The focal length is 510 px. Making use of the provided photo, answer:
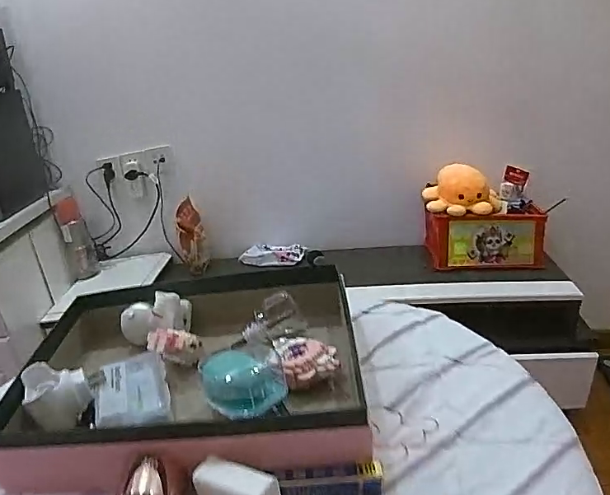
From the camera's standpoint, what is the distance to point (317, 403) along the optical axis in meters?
0.384

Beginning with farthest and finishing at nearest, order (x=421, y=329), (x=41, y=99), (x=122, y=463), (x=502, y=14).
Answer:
(x=41, y=99) > (x=502, y=14) > (x=421, y=329) > (x=122, y=463)

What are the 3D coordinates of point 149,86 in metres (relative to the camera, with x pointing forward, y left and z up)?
(1.436, 0.440, 0.507)

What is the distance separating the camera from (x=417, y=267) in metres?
1.411

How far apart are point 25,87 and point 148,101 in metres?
0.427

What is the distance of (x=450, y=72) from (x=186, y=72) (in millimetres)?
753

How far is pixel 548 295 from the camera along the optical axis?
3.964 feet

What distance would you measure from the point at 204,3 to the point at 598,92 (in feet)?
3.914

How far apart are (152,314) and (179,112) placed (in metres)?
1.131

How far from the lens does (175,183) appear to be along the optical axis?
1.541 m

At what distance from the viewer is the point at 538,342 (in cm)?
123.0

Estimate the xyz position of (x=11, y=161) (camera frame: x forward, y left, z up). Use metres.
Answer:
(1.299, 0.827, 0.301)

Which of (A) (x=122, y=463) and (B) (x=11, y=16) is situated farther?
(B) (x=11, y=16)

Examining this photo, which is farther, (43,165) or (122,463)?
(43,165)

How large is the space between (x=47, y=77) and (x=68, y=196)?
0.407 metres

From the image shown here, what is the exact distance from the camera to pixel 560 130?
4.697 ft

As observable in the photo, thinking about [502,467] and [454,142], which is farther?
[454,142]

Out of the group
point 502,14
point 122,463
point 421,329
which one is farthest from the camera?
point 502,14

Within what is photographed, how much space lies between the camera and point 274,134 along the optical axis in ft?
4.874

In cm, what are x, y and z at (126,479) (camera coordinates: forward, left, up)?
(28.4, 11.3, -14.5)

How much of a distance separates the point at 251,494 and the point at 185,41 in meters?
1.397

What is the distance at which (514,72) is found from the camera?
1.385m

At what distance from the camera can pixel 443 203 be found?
133.7 centimetres
